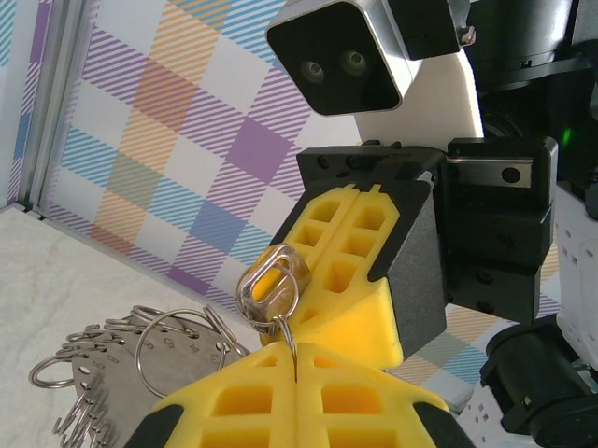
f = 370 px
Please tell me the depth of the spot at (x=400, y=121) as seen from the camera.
The spot at (x=400, y=121) sits about 152 mm away.
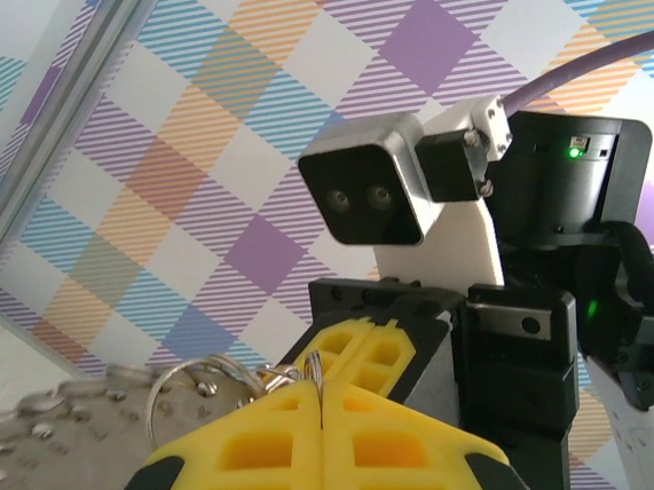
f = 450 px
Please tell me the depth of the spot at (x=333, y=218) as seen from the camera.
The spot at (x=333, y=218) sits about 170 mm away.
